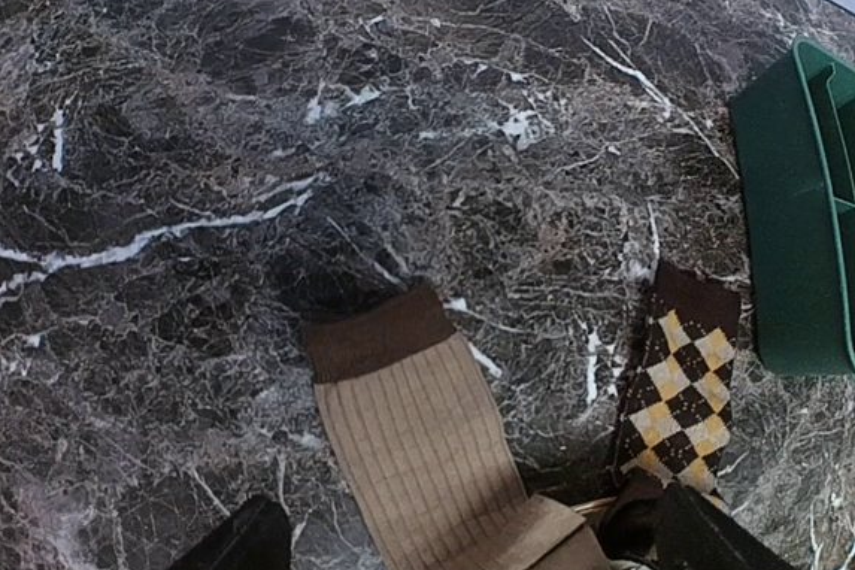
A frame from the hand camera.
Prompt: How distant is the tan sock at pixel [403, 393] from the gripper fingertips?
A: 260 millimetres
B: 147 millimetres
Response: B: 147 millimetres

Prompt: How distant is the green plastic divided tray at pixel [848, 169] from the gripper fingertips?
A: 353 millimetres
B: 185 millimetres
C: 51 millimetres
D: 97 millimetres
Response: A: 353 millimetres

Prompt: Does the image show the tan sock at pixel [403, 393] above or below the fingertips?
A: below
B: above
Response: B: above

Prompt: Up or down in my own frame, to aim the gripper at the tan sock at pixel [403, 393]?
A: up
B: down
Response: B: down

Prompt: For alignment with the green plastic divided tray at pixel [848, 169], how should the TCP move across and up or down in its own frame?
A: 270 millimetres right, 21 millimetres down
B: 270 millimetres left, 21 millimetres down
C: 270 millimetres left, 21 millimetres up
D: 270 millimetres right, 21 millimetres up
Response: D: 270 millimetres right, 21 millimetres up

